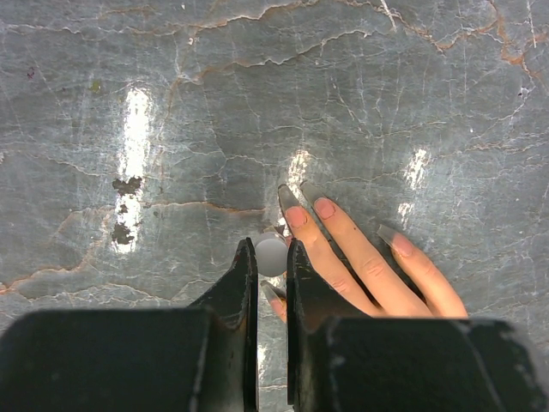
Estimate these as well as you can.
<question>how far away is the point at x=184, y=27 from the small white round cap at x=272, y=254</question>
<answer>About 10.9 cm.</answer>
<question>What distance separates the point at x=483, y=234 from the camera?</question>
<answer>Close to 22.2 cm.</answer>
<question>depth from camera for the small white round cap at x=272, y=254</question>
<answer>Around 13.6 cm.</answer>
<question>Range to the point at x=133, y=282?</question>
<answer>It's 18.0 cm away.</answer>
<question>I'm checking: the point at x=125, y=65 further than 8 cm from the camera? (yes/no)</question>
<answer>yes</answer>
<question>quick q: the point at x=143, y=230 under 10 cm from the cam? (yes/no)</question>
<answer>no</answer>
